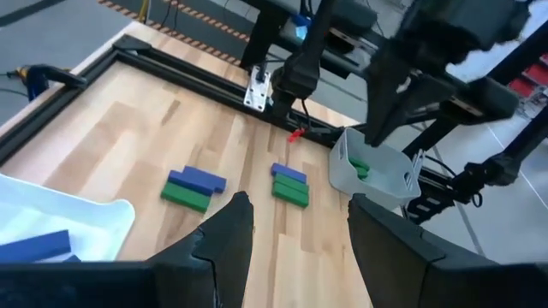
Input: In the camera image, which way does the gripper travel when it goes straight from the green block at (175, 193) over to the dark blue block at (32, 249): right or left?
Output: Left
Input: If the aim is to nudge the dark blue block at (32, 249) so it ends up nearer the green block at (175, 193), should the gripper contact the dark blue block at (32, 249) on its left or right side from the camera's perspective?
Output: Left
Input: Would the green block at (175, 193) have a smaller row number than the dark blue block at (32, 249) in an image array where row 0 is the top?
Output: Yes
